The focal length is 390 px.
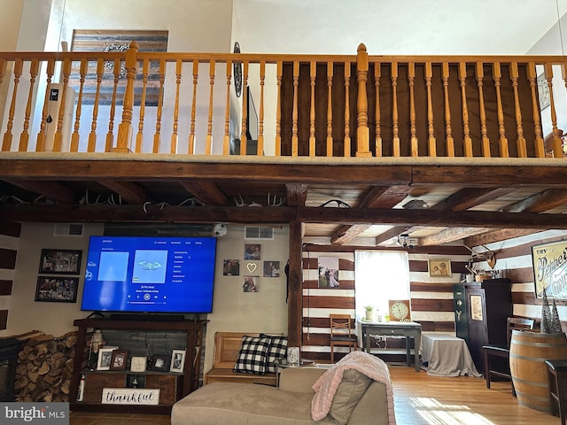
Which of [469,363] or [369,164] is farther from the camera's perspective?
[469,363]

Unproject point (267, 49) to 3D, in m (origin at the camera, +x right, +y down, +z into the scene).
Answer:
(-0.25, -2.64, 6.32)

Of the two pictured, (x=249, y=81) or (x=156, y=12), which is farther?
(x=249, y=81)

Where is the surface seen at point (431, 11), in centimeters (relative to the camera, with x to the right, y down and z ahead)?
(202, -276, 537)

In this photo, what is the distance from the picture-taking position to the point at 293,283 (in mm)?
3977

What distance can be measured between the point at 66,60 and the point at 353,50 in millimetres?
4510

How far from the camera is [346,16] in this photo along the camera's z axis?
5.55 meters

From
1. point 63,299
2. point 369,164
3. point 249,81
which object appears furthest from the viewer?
point 249,81

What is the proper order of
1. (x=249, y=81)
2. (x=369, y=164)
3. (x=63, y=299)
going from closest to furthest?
(x=369, y=164) → (x=63, y=299) → (x=249, y=81)

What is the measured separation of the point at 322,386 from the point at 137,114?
3617 mm

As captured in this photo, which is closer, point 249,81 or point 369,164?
point 369,164

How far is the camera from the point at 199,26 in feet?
15.7

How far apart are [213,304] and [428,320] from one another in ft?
15.7

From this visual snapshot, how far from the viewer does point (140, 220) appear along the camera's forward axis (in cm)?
434

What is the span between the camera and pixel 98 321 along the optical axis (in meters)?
4.18

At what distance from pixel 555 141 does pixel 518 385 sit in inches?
126

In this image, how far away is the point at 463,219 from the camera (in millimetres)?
4148

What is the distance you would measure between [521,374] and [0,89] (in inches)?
251

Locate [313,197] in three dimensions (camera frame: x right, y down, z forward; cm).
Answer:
(32, -17, 418)

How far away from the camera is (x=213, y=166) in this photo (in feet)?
9.91

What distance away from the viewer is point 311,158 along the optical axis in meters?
2.97

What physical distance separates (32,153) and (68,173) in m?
0.33

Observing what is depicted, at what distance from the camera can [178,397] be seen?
4.07 m
